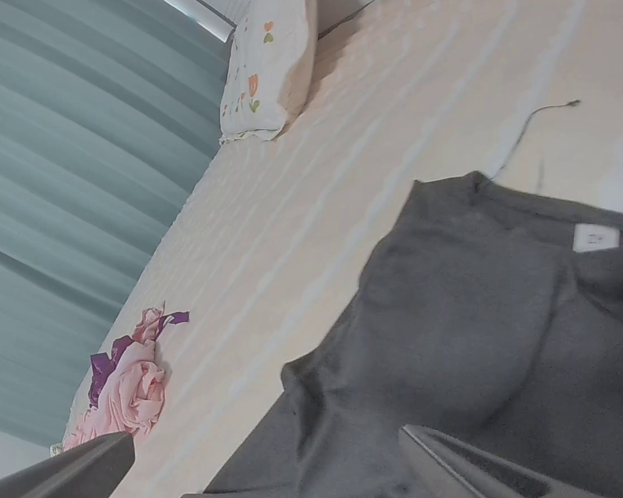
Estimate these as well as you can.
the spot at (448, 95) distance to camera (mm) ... 246
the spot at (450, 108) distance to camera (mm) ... 234
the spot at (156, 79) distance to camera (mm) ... 1192
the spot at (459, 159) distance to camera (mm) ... 201
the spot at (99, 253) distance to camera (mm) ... 1308
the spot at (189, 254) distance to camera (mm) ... 613
